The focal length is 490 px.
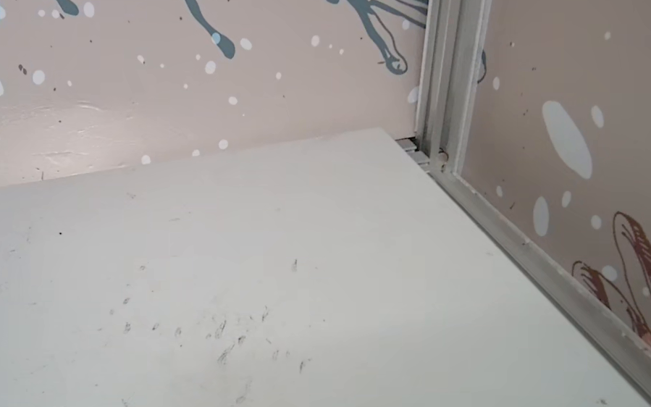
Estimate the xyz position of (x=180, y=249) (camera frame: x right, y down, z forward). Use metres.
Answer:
(-0.112, 0.033, 0.357)

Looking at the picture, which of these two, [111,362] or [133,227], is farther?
[133,227]

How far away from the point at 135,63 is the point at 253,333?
0.975 ft

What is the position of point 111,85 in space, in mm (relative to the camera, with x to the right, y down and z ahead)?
(-210, -106, 459)

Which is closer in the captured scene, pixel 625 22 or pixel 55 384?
pixel 55 384

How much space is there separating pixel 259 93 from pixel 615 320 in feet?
1.170

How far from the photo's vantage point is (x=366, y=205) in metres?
0.422

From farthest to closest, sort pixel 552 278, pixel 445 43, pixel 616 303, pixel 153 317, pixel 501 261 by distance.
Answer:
1. pixel 445 43
2. pixel 552 278
3. pixel 616 303
4. pixel 501 261
5. pixel 153 317

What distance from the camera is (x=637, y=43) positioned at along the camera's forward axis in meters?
0.367

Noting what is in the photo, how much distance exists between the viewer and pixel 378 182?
17.88 inches

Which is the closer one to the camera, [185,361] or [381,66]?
[185,361]

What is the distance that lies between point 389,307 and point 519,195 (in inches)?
8.78

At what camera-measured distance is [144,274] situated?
32.8 cm

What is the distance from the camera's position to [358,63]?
538 millimetres

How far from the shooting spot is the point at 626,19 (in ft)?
1.222

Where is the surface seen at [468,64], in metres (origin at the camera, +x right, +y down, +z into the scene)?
(0.130, -0.119, 0.520)

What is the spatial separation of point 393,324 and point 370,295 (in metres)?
0.028

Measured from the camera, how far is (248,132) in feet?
1.717

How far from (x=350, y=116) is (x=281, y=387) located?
353mm

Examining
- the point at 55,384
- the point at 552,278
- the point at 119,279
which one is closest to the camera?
the point at 55,384

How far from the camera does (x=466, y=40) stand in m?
0.515

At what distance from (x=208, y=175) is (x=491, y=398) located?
30.1cm

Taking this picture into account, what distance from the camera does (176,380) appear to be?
253mm
